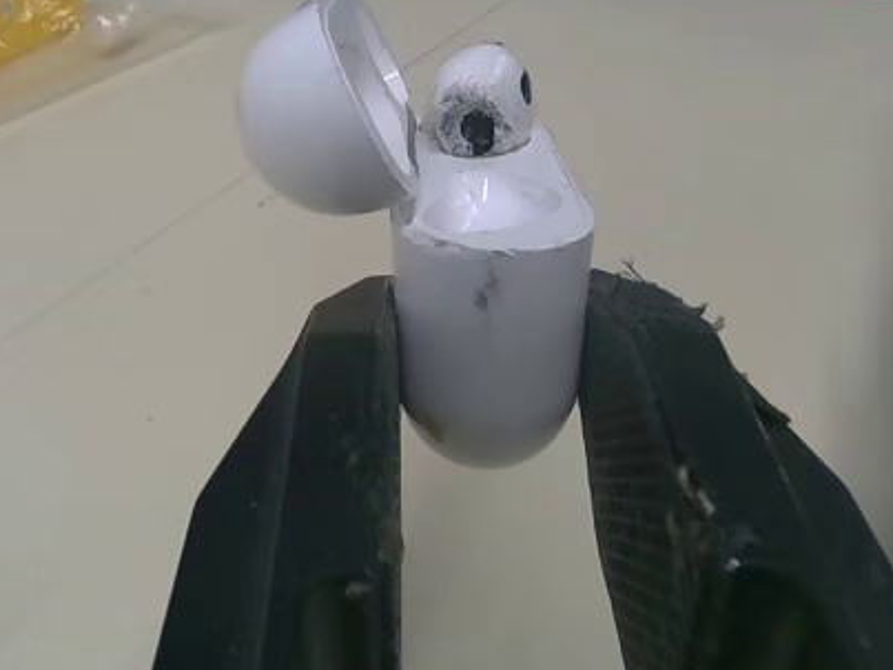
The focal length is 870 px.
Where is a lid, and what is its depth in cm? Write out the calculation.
Location: (324, 105)
Edges: (291, 16), (357, 211)
Size in pixels = sqrt((357 - 291)^2 + (211 - 16)^2) = 206 px
Physical size ≈ 2.0 cm
Depth = focal length * physical size / size in pixels = 870 * 2.0 / 206 = 8.4 cm
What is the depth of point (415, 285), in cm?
8.2
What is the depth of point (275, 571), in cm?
6.0
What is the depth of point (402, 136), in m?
0.08
